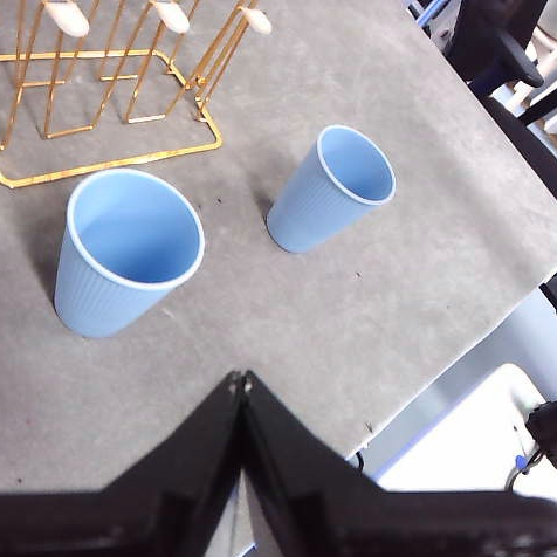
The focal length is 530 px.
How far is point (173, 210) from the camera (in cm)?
34.6
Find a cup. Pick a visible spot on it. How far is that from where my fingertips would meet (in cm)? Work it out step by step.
Where the fingertips would meet: at (240, 388), depth ≈ 13.3 cm
Cup: at (133, 242), depth ≈ 37.6 cm
Forward = object depth - fingertip depth = 37.6 - 13.3 = 24.3 cm
Right of the fingertips ≈ -7.5 cm
Down from the fingertips ≈ -5.4 cm
Straight-line distance = √(forward² + right² + down²) = √(24.3² + (-7.5)² + (-5.4)²) = 26.0 cm
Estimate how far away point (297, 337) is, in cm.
47.7
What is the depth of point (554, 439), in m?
0.532
